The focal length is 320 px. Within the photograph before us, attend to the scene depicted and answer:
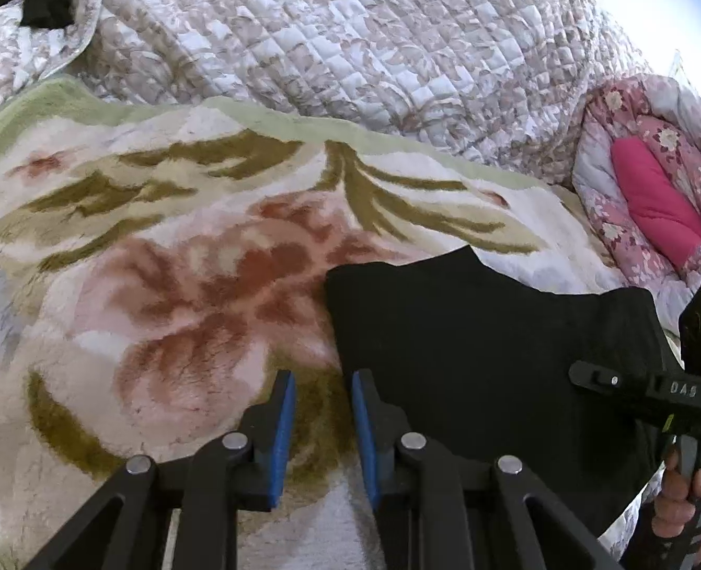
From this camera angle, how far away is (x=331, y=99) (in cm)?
36.5

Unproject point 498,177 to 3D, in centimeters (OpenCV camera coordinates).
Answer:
(22.2, -15.9, 42.4)

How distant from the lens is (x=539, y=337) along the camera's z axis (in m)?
0.203

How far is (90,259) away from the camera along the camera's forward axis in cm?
13.4

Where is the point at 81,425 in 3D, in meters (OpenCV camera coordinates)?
(-0.117, 0.062, 0.093)

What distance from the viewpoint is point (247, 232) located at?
21.0 centimetres

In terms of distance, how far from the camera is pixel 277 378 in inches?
4.25

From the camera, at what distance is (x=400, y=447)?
0.246 feet

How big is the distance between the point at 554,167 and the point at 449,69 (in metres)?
0.316

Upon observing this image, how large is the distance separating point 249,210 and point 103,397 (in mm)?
165

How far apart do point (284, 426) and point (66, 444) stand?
10.4 cm

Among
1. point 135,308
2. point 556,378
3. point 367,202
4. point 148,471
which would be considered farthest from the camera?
point 367,202

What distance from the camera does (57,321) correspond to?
0.107 meters

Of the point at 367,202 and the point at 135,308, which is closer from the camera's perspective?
the point at 135,308

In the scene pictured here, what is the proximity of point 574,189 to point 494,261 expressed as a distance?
460 millimetres

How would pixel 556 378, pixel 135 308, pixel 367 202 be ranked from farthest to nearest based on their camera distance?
pixel 367 202, pixel 556 378, pixel 135 308

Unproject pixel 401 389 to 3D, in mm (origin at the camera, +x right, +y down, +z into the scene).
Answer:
(25, 50, 146)

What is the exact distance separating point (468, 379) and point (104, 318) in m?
0.197

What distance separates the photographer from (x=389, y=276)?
19.2 cm

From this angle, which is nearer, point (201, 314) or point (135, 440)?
point (135, 440)

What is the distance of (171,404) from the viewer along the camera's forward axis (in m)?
0.123

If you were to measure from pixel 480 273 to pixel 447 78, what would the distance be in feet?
1.033
